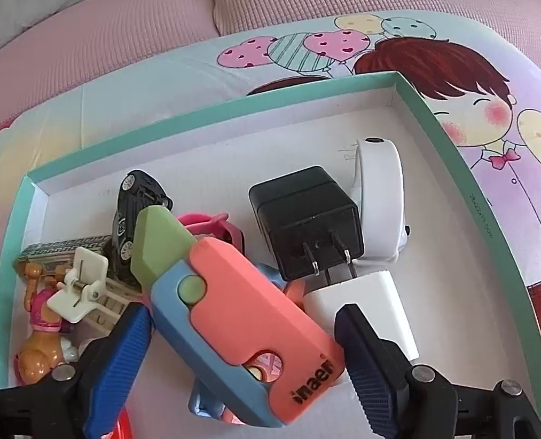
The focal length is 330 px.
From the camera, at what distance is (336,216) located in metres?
0.14

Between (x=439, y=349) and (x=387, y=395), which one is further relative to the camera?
(x=439, y=349)

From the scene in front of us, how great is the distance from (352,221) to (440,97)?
0.16m

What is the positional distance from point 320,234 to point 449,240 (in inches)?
3.39

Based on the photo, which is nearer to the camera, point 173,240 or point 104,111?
point 173,240

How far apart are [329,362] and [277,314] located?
0.02 meters

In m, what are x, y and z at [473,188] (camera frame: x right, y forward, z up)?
(0.110, 0.152, 0.016)

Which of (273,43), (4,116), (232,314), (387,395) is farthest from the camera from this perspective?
(4,116)

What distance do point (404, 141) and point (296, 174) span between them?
0.09 metres

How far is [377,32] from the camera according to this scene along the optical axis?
27.8 cm

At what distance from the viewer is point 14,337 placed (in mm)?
158

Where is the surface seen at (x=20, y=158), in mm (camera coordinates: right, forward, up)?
(-255, 263, 64)

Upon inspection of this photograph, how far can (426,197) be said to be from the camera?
0.592 ft

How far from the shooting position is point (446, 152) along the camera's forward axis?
0.563ft

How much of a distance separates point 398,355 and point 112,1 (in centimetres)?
71.9

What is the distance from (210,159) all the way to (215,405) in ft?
0.51

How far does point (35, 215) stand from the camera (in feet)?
0.69

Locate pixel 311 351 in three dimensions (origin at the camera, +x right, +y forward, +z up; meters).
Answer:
(0.013, 0.096, -0.041)

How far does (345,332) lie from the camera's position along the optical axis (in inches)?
4.10

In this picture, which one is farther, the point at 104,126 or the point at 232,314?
the point at 104,126

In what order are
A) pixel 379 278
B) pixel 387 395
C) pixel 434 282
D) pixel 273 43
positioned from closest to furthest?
pixel 387 395, pixel 379 278, pixel 434 282, pixel 273 43

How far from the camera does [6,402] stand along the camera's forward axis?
2.18 inches

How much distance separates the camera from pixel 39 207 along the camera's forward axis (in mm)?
214
